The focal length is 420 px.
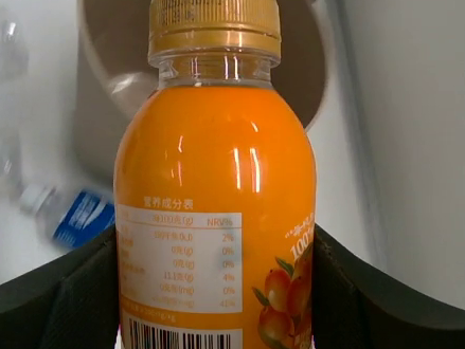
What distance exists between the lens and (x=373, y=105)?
0.661m

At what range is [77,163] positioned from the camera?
0.466 meters

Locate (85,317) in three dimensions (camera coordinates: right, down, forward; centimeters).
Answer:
(-3.7, 3.6, 10.2)

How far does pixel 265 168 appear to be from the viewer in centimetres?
10.5

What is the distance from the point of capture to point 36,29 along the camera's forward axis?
497 millimetres

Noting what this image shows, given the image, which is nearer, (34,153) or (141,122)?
(141,122)

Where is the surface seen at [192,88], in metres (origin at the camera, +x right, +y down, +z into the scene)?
(-0.011, -0.023, 0.113)

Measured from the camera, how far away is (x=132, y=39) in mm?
415

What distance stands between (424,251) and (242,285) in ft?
1.805

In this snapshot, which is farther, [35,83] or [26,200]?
[35,83]

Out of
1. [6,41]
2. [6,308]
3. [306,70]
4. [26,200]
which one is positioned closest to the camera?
[6,308]

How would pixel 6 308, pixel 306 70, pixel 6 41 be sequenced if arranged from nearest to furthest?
pixel 6 308 → pixel 306 70 → pixel 6 41

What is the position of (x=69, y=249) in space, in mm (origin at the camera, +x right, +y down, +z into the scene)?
(-179, 82, 453)

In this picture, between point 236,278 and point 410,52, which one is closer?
point 236,278

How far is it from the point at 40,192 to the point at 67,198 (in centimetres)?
2.8

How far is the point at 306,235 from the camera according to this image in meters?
0.116

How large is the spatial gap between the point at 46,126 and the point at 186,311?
1.416ft

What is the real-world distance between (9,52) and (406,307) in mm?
522

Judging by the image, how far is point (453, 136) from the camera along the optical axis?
53.5 centimetres

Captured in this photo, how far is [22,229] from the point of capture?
1.441ft

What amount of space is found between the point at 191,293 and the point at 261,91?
0.190ft

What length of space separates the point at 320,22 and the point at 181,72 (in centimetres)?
25.3

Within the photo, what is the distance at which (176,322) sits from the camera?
10.5 centimetres
